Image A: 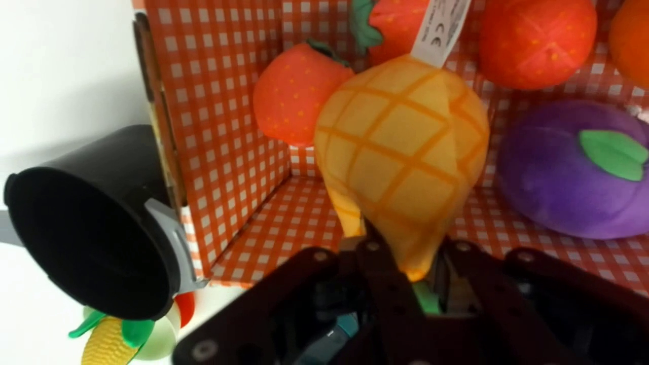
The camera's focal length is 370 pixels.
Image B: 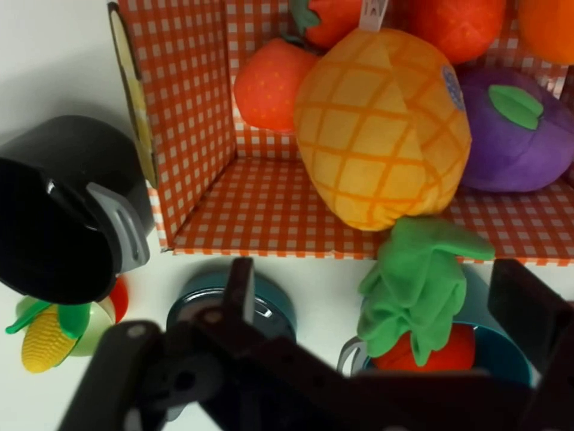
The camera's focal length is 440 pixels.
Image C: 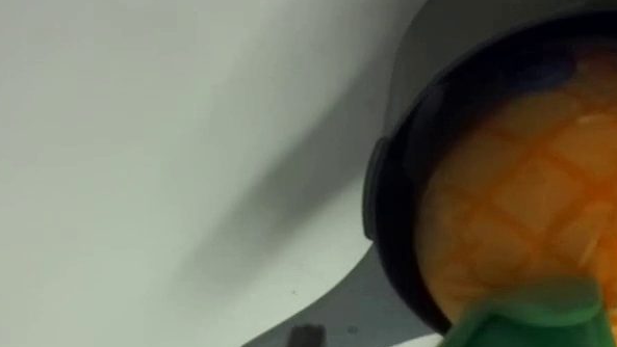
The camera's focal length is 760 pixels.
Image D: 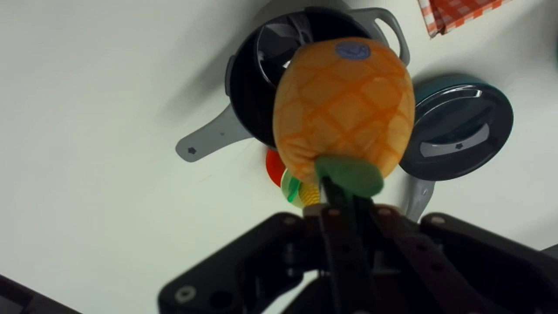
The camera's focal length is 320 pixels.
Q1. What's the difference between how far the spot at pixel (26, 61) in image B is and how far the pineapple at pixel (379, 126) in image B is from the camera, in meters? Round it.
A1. 0.12 m more distance.

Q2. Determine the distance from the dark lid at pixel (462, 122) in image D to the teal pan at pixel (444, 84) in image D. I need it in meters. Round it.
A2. I'd say 0.04 m.

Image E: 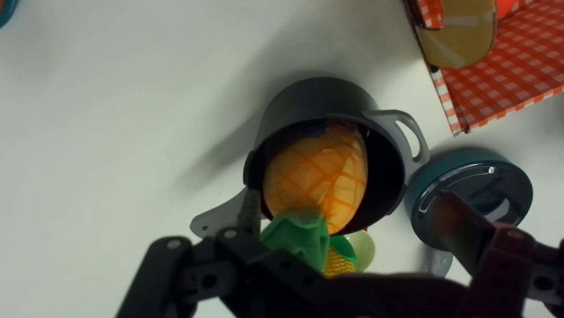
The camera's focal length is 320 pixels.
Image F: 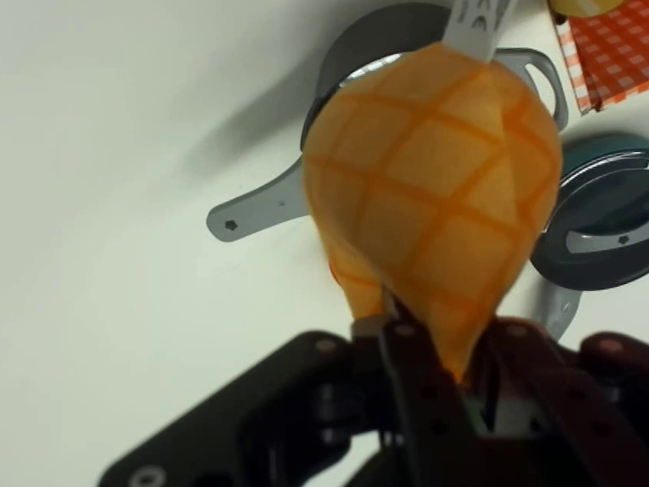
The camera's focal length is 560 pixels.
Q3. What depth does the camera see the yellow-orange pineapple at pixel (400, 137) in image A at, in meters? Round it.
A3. Close to 0.13 m.

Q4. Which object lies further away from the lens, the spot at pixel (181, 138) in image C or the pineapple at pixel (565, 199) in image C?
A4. That's the spot at pixel (181, 138) in image C.

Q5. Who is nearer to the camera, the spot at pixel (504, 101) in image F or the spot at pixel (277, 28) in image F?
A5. It looks like the spot at pixel (504, 101) in image F is nearer.

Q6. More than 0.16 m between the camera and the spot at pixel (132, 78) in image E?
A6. Yes.

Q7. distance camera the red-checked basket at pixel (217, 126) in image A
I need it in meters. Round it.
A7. That's 0.18 m.

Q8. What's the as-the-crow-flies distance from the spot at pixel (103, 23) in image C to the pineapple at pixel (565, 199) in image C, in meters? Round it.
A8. Looks like 0.17 m.

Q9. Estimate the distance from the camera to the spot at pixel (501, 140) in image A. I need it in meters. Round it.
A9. 0.21 m from the camera.

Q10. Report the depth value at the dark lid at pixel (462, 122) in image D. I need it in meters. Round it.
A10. It's 0.31 m away.

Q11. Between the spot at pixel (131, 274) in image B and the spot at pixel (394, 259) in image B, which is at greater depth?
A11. The farther one is the spot at pixel (131, 274) in image B.

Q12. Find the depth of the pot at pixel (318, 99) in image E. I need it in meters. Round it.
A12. Roughly 0.22 m.

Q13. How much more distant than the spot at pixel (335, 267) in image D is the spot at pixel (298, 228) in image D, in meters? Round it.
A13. by 0.03 m

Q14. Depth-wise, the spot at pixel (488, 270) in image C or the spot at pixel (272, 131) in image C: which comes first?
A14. The spot at pixel (488, 270) in image C is nearer.

